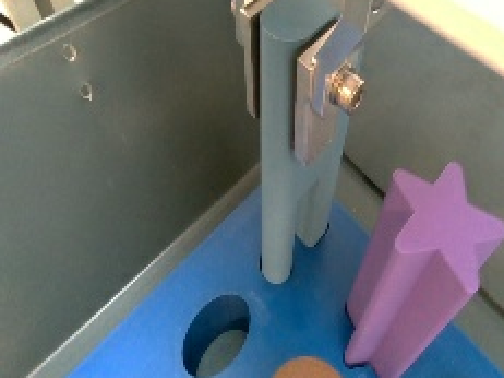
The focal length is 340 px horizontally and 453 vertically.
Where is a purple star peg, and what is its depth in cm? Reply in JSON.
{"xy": [428, 250], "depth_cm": 12.1}
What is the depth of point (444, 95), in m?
0.28
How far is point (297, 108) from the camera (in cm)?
12.2
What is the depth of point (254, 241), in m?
0.23
